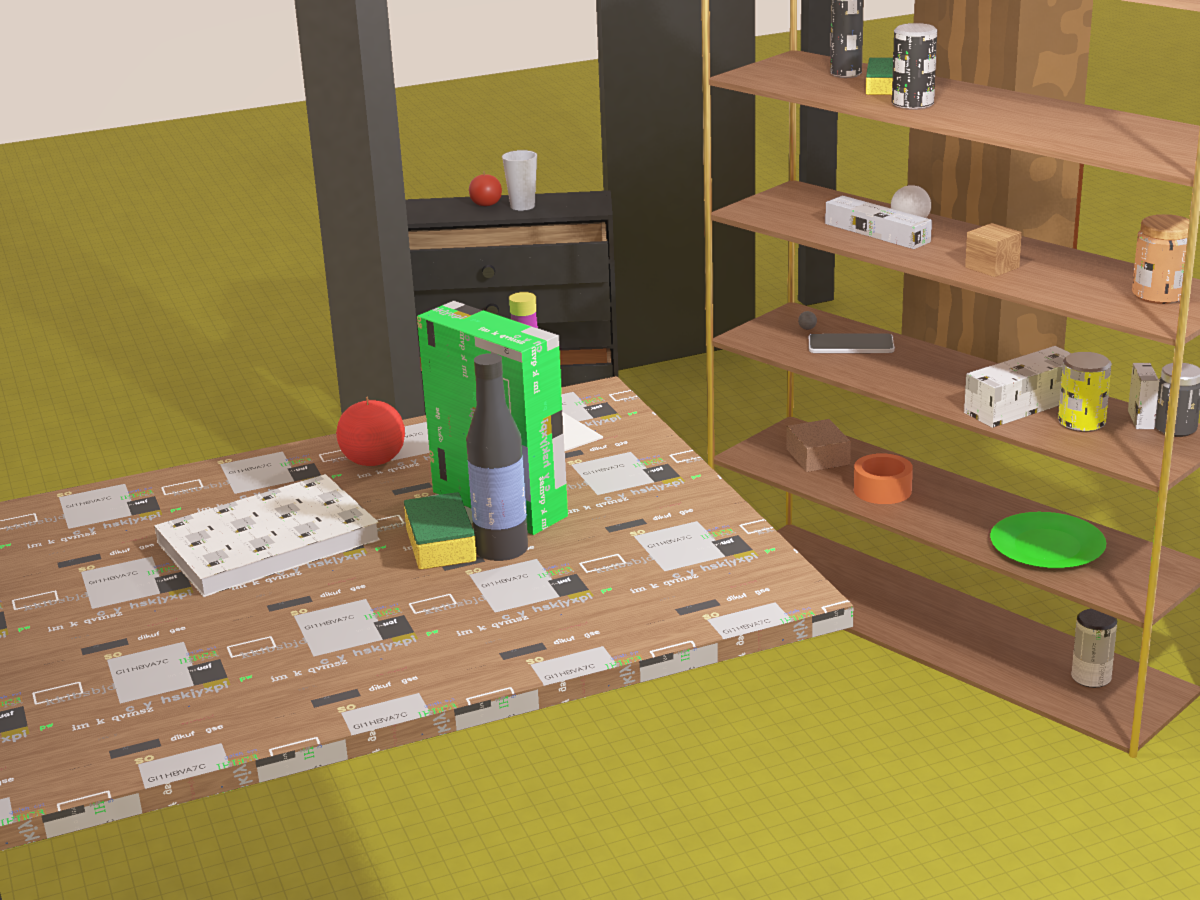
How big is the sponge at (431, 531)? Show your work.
True span ~ 7.0 cm
Opposite edges: (408, 535), (471, 525)
Span in pixels = sqrt((471 - 408)**2 + (535 - 525)**2) = 64 px
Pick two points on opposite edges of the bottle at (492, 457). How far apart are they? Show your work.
True span ~ 5.7 cm
Opposite edges: (468, 459), (521, 455)
Span in pixels = sqrt((521 - 468)**2 + (459 - 455)**2) = 53 px
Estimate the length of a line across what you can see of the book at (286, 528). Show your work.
True span ~ 21.9 cm
Opposite edges: (174, 562), (360, 506)
Span in pixels = sqrt((360 - 174)**2 + (562 - 506)**2) = 194 px
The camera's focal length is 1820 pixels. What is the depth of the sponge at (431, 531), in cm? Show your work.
Distance = focal length * true span / span in pixels = 1820 * 7.0 / 64 = 199.1 cm
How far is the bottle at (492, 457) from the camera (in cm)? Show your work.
Distance = focal length * true span / span in pixels = 1820 * 5.7 / 53 = 195.7 cm
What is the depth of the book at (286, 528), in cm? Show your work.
Distance = focal length * true span / span in pixels = 1820 * 21.9 / 194 = 205.5 cm
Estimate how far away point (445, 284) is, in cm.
375.2
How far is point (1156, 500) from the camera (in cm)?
367.4
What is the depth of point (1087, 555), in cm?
298.3
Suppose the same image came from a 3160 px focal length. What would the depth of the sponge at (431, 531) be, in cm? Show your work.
Distance = focal length * true span / span in pixels = 3160 * 7.0 / 64 = 345.6 cm
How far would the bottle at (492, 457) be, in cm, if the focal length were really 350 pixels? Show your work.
Distance = focal length * true span / span in pixels = 350 * 5.7 / 53 = 37.6 cm
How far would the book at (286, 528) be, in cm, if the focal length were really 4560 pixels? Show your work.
Distance = focal length * true span / span in pixels = 4560 * 21.9 / 194 = 514.8 cm
